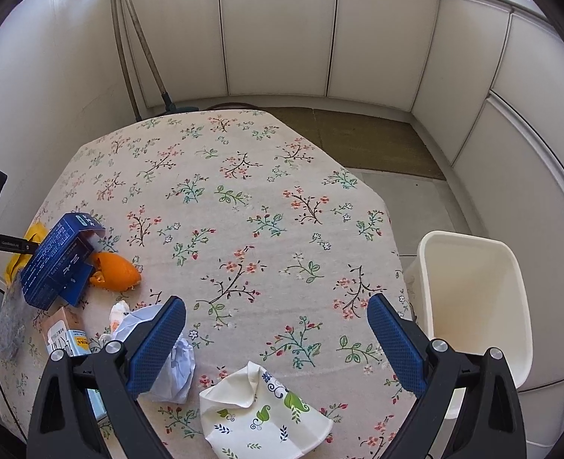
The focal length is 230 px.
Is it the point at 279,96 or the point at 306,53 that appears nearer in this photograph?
the point at 306,53

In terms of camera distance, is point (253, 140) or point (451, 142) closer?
point (253, 140)

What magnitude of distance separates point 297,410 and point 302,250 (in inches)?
5.91

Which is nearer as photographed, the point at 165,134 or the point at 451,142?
the point at 165,134

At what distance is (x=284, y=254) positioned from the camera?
0.228 meters

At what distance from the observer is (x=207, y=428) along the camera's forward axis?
11.7 centimetres

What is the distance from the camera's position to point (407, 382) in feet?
0.199

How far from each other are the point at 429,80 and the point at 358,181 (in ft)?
2.635

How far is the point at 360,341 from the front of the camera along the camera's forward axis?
0.179 meters

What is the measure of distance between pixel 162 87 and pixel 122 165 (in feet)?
1.623

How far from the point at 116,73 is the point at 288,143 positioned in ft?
2.595

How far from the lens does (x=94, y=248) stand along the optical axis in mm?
209

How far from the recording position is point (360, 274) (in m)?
0.217

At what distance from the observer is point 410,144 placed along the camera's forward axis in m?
0.814

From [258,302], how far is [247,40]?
0.871m

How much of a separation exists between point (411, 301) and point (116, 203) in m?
0.392

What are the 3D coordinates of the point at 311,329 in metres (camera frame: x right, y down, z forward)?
(0.026, 0.086, 0.187)

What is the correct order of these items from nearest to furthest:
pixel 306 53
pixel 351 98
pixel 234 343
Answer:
1. pixel 234 343
2. pixel 306 53
3. pixel 351 98

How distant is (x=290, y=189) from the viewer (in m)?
0.278

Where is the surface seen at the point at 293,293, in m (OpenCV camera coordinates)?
(0.010, 0.059, 0.206)

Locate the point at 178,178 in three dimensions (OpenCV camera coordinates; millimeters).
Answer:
(-136, -67, 280)

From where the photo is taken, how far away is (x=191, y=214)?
253 millimetres

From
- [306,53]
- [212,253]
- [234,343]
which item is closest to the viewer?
[234,343]
